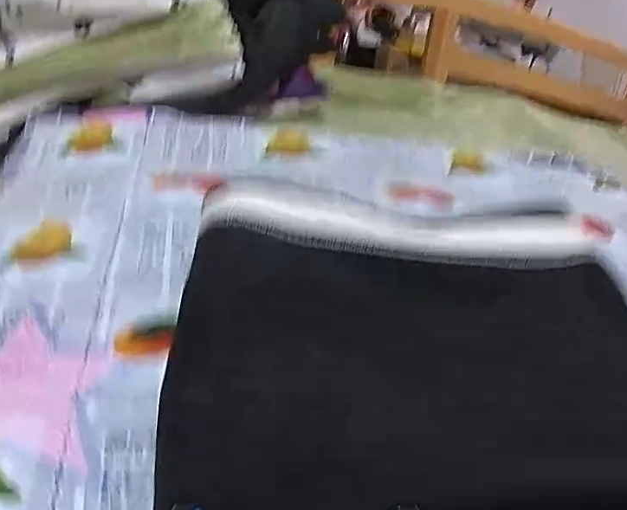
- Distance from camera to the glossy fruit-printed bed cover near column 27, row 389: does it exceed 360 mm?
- nope
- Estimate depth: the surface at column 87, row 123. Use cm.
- around 63.7 cm
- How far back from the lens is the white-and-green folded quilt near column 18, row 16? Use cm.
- around 59.9 cm
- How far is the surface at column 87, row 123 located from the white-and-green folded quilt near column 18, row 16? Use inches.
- around 7.8 in
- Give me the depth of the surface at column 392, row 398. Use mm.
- around 270 mm
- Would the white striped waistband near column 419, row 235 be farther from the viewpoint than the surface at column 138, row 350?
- yep
